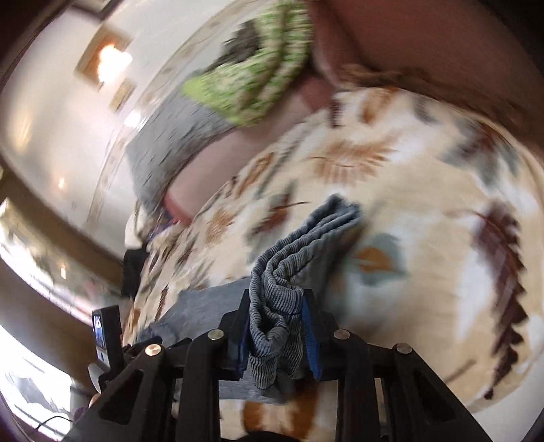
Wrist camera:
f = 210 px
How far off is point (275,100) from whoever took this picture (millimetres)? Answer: 522 millimetres
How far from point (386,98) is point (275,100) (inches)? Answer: 13.0 inches
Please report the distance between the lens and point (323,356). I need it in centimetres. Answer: 6.5 centimetres
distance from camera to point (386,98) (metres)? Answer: 0.319 metres
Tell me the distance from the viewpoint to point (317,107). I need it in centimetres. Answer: 55.8 centimetres
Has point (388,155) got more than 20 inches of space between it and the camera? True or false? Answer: false
